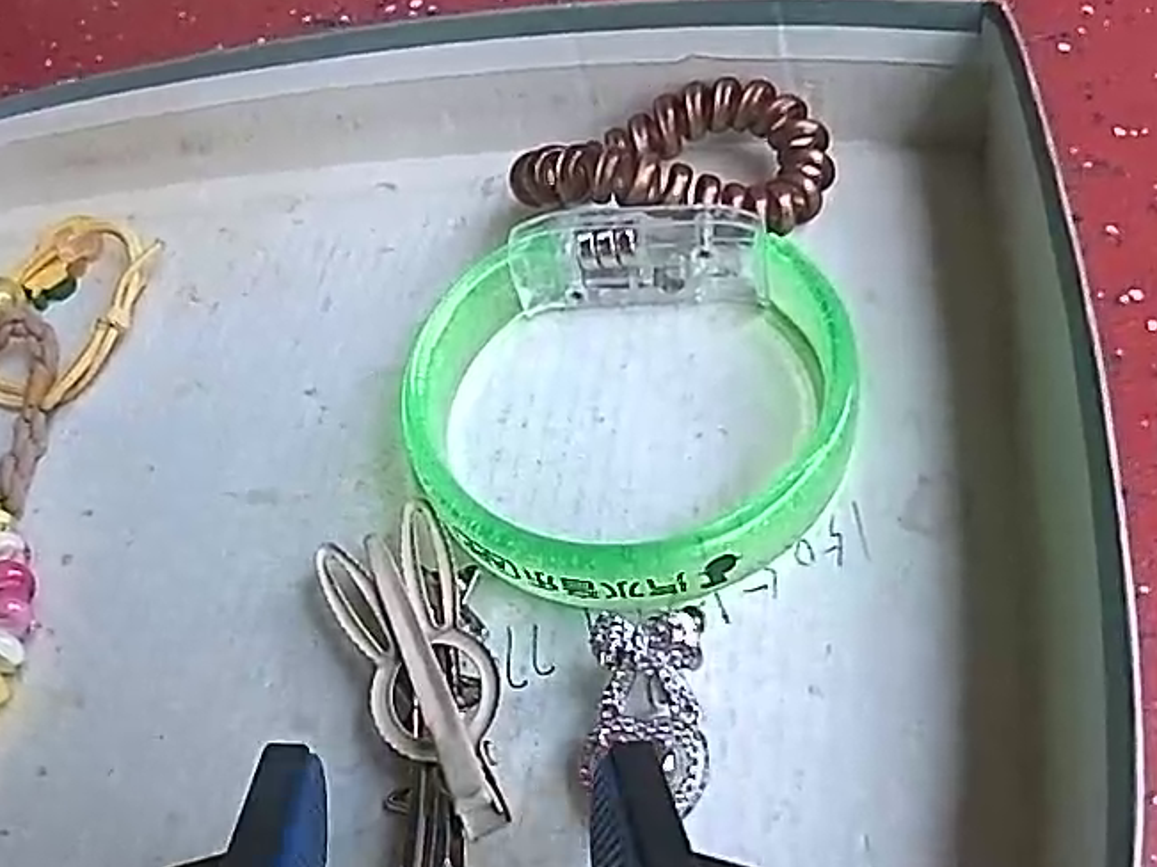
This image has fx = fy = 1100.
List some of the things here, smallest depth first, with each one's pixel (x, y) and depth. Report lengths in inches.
silver hair clip: [647, 697]; 5.7 in
green bracelet: [578, 256]; 7.4 in
brown spiral hair tie: [635, 162]; 7.4 in

